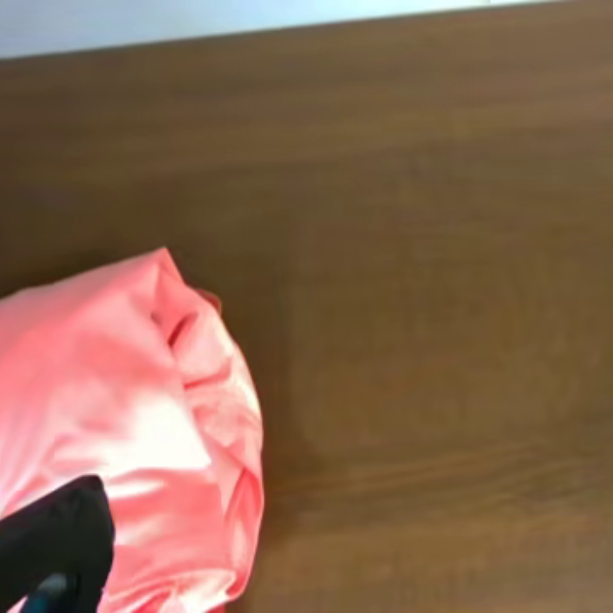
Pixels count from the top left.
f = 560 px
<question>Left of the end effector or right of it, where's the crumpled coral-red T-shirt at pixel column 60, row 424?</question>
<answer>Left.</answer>
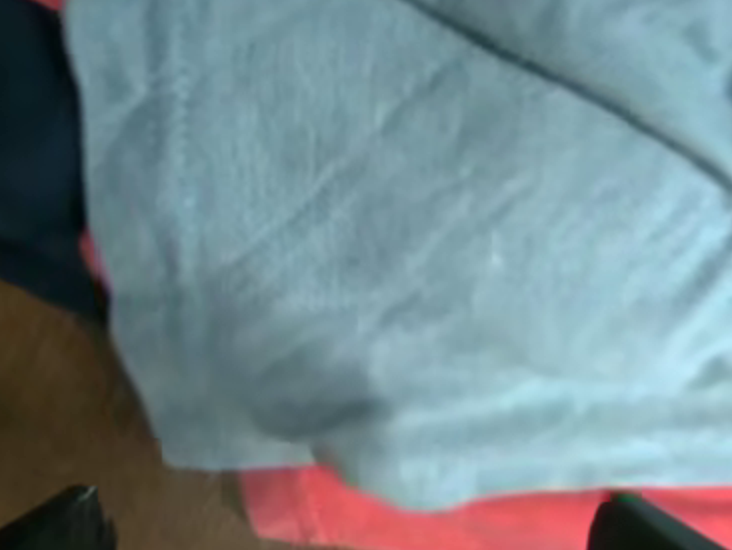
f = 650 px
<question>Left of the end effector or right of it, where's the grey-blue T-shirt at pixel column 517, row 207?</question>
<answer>Right.</answer>
